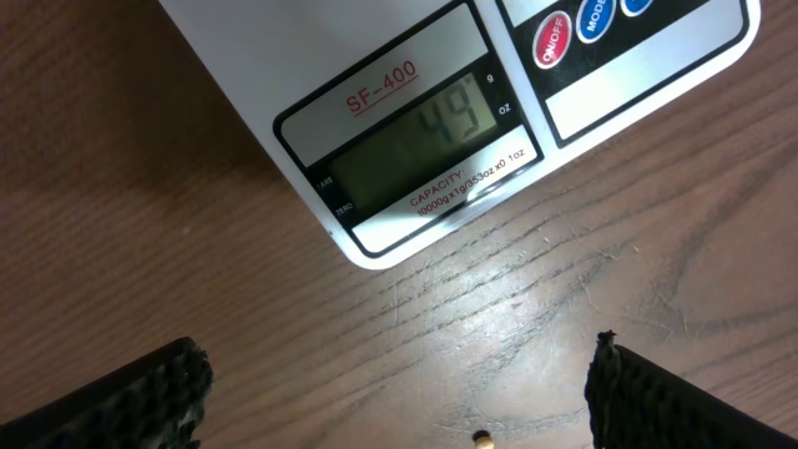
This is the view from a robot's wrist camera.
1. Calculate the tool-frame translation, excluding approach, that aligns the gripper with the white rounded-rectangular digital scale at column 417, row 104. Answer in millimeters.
right: 6 mm / up: 51 mm
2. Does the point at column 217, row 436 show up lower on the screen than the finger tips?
yes
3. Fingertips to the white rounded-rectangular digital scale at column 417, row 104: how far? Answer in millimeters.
75 mm
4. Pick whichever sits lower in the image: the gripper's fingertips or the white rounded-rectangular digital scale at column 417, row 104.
the gripper's fingertips
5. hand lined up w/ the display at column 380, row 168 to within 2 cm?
no
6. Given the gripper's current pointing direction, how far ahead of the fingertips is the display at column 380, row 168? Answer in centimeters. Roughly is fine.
5 cm
